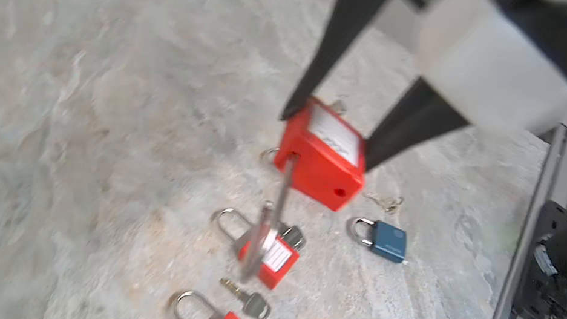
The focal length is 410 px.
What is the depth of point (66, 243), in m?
0.364
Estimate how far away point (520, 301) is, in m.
0.440
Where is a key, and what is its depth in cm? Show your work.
Pixel: (255, 302)
Edges: (234, 282), (266, 318)
Size in pixels = sqrt((266 - 234)^2 + (318 - 282)^2) = 48 px
Actual size: about 4.2 cm
Distance = focal length * actual size / size in pixels = 410 * 4.2 / 48 = 35.9 cm
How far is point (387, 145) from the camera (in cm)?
18.7
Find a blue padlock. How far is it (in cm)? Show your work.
Pixel: (388, 236)
Edges: (348, 221), (405, 250)
Size in pixels = sqrt((405 - 348)^2 + (250 - 221)^2) = 64 px
Actual size: about 6.6 cm
Distance = focal length * actual size / size in pixels = 410 * 6.6 / 64 = 42.3 cm
